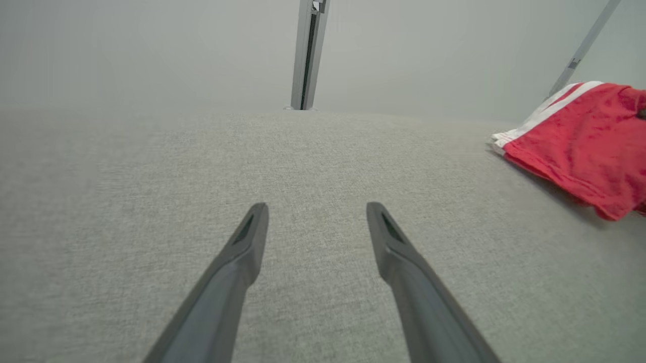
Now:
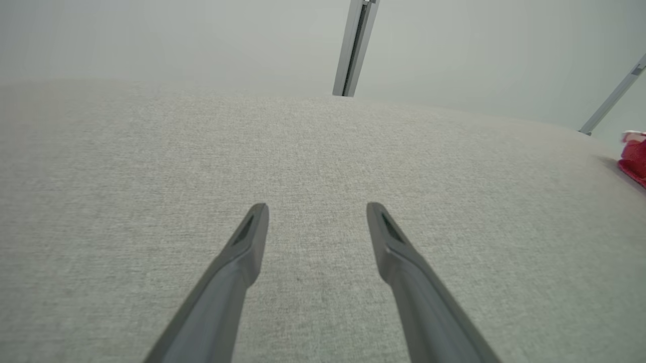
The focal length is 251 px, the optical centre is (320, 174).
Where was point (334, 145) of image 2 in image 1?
[281, 169]
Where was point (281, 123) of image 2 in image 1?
[222, 150]
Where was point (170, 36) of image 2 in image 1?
[108, 58]
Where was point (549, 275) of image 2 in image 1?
[511, 290]
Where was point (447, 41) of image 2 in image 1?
[398, 49]
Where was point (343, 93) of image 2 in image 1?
[301, 106]
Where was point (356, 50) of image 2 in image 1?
[310, 62]
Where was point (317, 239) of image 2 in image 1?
[257, 288]
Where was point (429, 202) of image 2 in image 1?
hidden
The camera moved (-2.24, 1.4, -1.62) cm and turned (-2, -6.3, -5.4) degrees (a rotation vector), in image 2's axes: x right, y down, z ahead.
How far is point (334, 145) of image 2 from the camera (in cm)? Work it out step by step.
Match in image 1: (281, 169)
Lens distortion: small
Without the rotation = (281, 169) rotated by (2, 6.3, 5.4) degrees = (310, 158)
Shift in x = 310 − 334 = -24 px
Pixels from centre = 310 − 320 = -10 px
Depth = (focal length × move right − pixels from centre × move ahead) ÷ shift = (251 × (-2.24) − (-10) × (-1.62)) ÷ (-24) = (-562.24 − 16.2) ÷ (-24) = -578.44 ÷ (-24) = 24.1 cm
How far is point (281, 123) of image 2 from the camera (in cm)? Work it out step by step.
Match in image 1: (222, 150)
Lens distortion: small
Without the rotation = (222, 150) rotated by (2, 6.3, 5.4) degrees = (255, 135)
Shift in x = 255 − 281 = -26 px
Pixels from centre = 255 − 320 = -65 px
Depth = (focal length × move right − pixels from centre × move ahead) ÷ shift = (251 × (-2.24) − (-65) × (-1.62)) ÷ (-26) = (-562.24 − 105.3) ÷ (-26) = -667.54 ÷ (-26) = 25.7 cm
